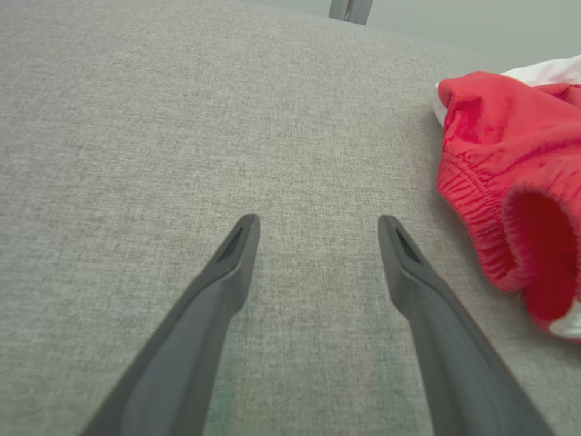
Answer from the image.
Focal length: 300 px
<question>Let me know how far beyond the point at [20, 307] the point at [344, 155] sits along the viewing direction.</question>
<answer>The point at [344, 155] sits 2.2 inches further back.</answer>
<question>What's the range from the camera to the point at [504, 279]?</question>
<answer>It's about 4.4 inches away.</answer>
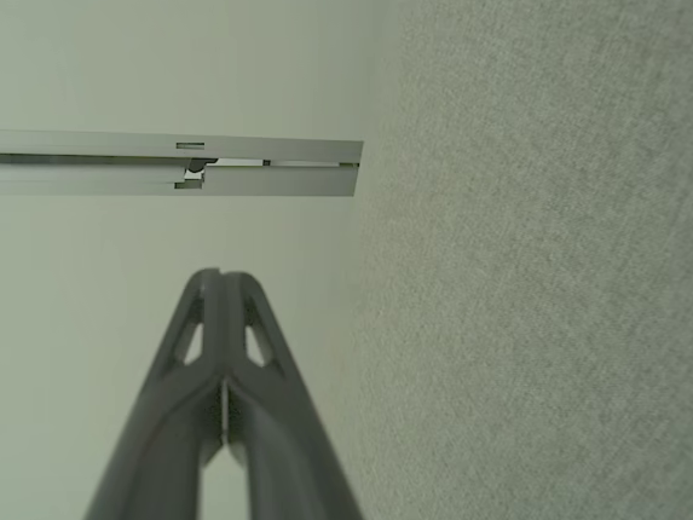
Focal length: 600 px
<question>Let me know how far beyond the point at [552, 238] the point at [475, 217] sits along the viewing direction.</question>
<answer>The point at [475, 217] sits 1.9 inches further back.</answer>
<question>What's the range from the camera to the point at [598, 207]?</question>
<answer>It's about 8.2 inches away.</answer>
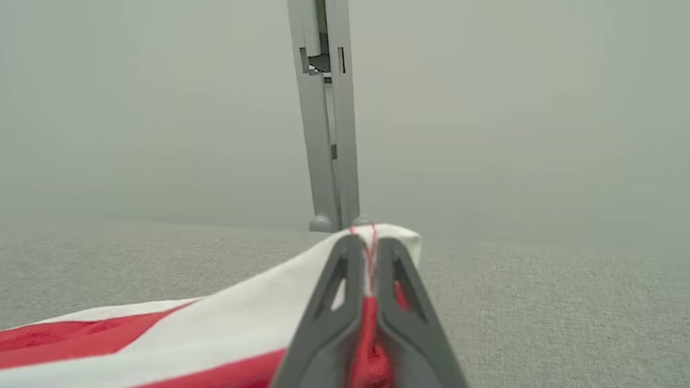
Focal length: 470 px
<question>What's the range from the camera to the point at [546, 377]?</question>
<answer>It's about 10.4 inches away.</answer>
